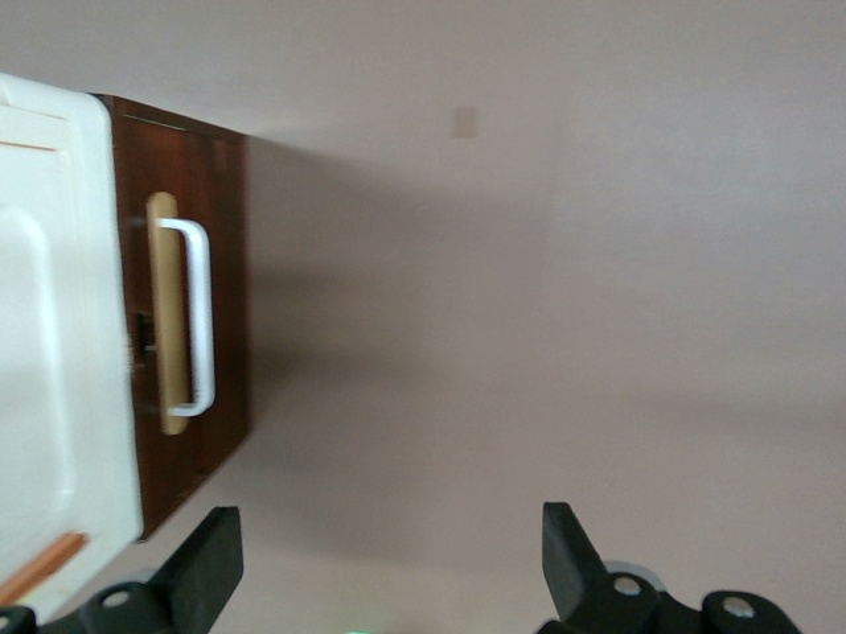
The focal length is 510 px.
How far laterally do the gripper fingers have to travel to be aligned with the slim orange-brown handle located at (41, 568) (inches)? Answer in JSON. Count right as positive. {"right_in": -9.1}
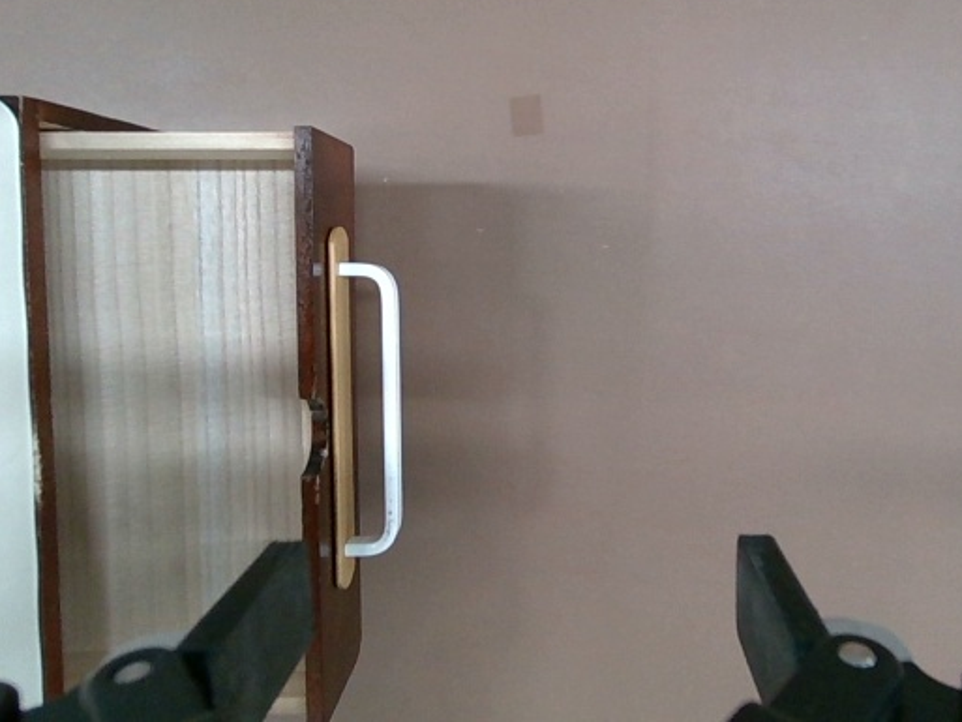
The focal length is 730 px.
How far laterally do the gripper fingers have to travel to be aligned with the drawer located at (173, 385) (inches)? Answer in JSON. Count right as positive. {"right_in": -8.5}
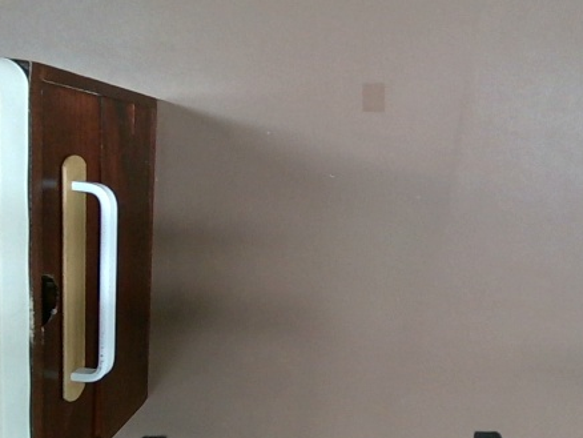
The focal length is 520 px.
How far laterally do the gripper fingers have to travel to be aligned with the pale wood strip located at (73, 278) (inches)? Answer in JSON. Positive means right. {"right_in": -8.6}
